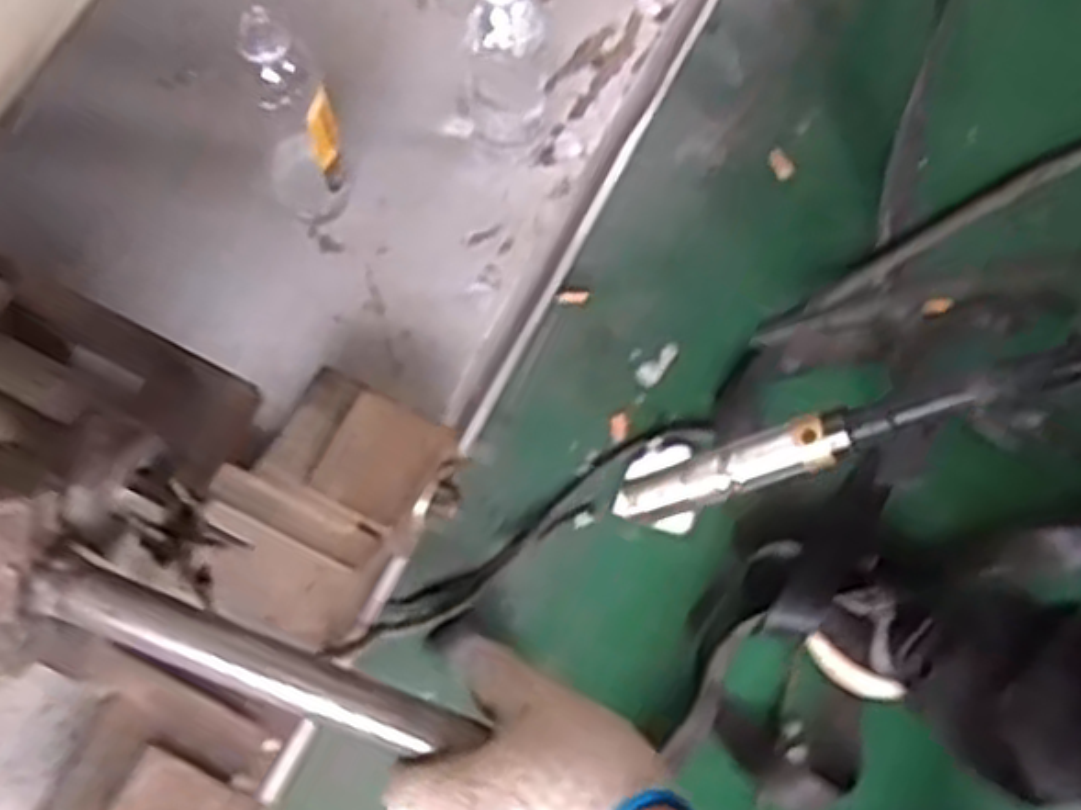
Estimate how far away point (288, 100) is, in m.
0.85
